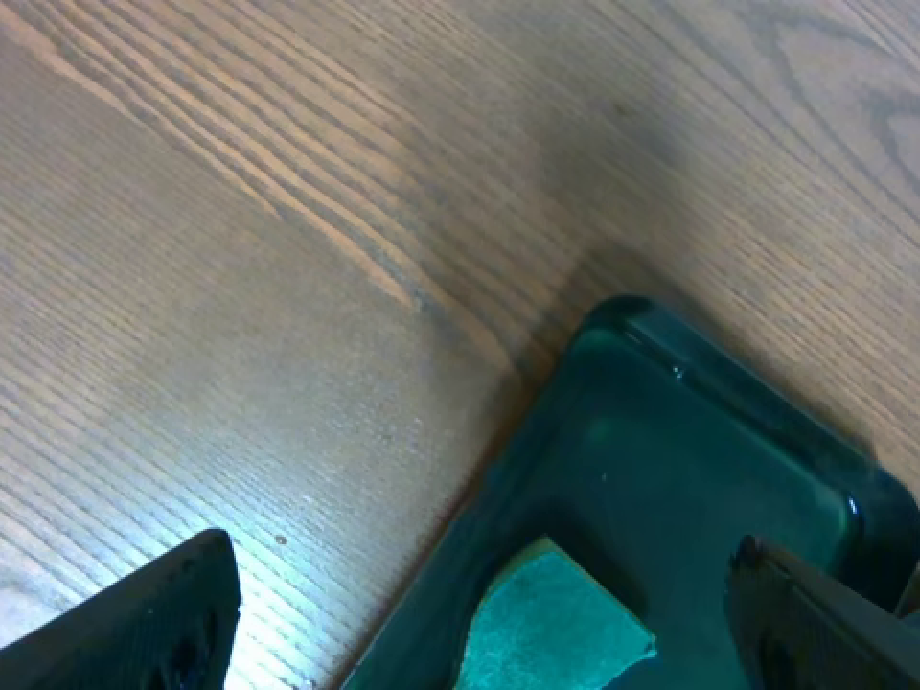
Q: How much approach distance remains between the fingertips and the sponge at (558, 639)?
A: That'd be 10.5 cm.
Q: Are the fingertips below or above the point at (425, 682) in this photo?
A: In the photo, the fingertips are above the point at (425, 682).
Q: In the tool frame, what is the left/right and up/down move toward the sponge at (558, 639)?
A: Adjust 3.1 cm to the right and 14.8 cm down.
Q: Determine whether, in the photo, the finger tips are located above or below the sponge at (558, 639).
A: In the photo, the finger tips are above the sponge at (558, 639).
